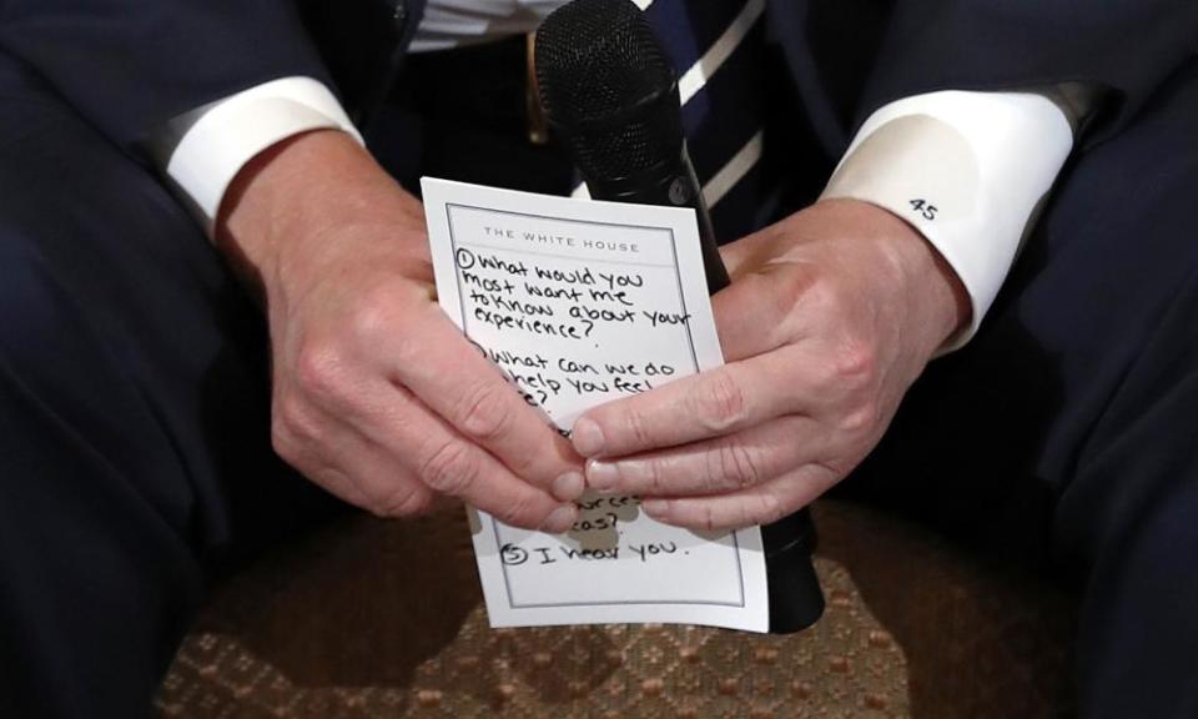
> Is it the case that point (905, 462) is closer to the camera than the white note card? Return a boolean.
False
> Say the depth of the microphone handle. Use m. Just the number.
0.934
> Taking depth into account, what's the distance between the white note card @ (583, 357) and the microphone handle @ (800, 524), in m? Just the number.
0.148
